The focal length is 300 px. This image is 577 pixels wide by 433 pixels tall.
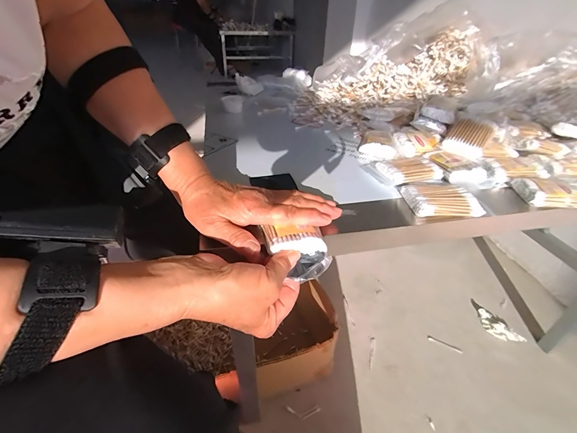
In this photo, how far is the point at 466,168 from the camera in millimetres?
408

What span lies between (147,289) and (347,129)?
0.488 meters

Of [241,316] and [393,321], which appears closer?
[241,316]

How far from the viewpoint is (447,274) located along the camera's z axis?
0.907 m

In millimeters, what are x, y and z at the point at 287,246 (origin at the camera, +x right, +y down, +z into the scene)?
(-1, 29, 283)

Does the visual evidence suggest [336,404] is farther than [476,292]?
No

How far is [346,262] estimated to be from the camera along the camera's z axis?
94.1cm

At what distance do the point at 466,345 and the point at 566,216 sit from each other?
471mm

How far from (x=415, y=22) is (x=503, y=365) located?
0.833 m

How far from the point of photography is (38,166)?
0.294m

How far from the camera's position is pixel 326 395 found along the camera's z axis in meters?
0.615

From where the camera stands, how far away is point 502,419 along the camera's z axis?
0.593 meters

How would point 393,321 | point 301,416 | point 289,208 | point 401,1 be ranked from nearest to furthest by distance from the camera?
point 289,208 → point 301,416 → point 393,321 → point 401,1

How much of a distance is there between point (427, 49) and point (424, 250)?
0.606 metres

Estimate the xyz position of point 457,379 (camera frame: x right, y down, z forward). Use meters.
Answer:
(0.372, 0.359, 0.655)

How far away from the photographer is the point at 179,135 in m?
0.311

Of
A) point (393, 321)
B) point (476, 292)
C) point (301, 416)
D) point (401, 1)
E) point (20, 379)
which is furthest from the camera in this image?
point (401, 1)

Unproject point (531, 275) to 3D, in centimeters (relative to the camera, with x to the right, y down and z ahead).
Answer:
(72.3, 17.6, 88.2)

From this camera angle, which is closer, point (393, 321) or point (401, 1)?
point (393, 321)

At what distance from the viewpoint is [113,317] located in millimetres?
181

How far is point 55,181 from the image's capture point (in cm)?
30.1

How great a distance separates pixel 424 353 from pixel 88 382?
0.727 meters

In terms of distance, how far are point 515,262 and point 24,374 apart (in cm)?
114.3
